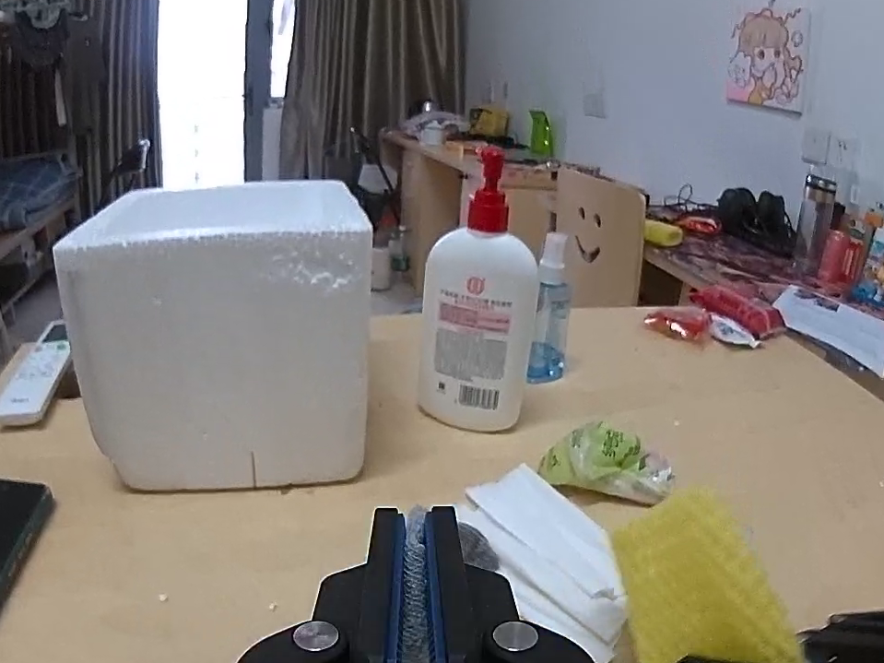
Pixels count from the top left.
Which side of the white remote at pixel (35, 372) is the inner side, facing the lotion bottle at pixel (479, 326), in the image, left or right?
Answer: Right
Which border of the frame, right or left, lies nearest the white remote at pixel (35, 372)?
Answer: Left
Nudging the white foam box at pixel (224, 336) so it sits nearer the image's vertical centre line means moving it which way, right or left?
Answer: Right
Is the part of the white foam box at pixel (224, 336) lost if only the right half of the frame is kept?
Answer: Yes
